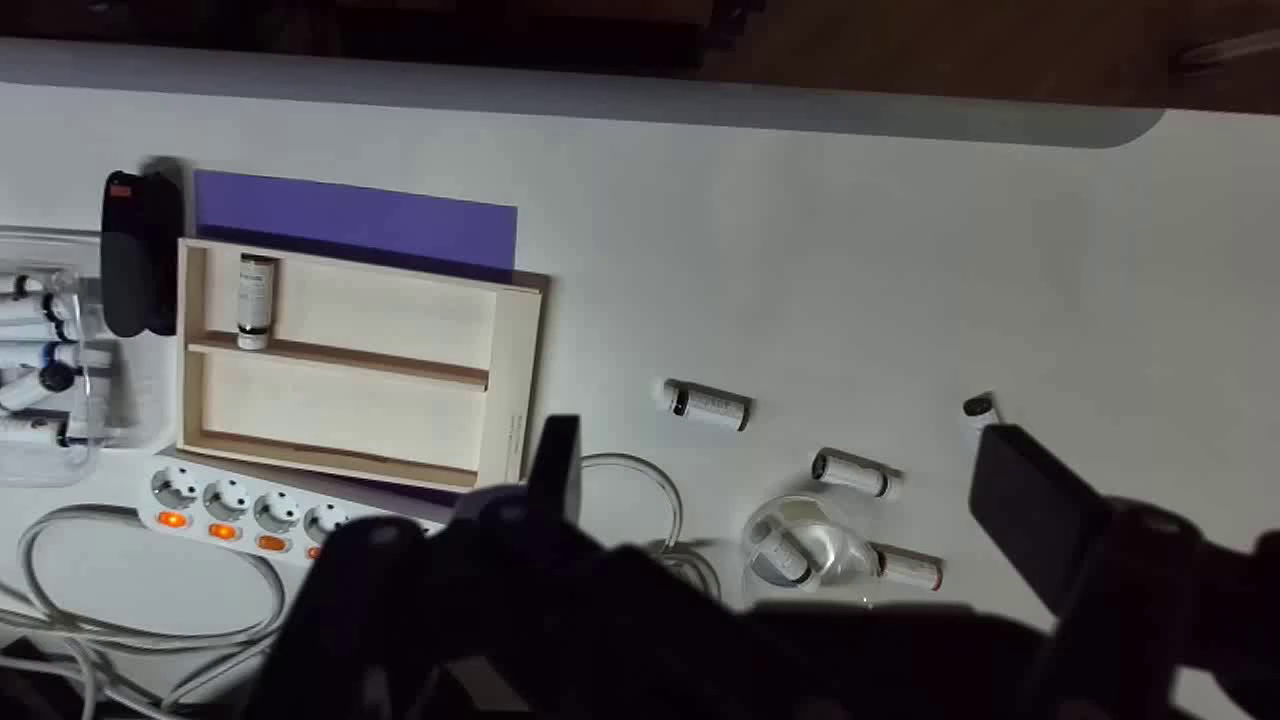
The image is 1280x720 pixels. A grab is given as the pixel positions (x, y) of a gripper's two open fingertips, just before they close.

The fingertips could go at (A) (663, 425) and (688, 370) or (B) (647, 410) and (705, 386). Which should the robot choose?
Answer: A

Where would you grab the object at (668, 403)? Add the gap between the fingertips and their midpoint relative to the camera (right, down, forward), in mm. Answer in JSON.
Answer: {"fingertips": [[699, 428], [712, 382]], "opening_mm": 43, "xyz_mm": [54, 37, 645]}

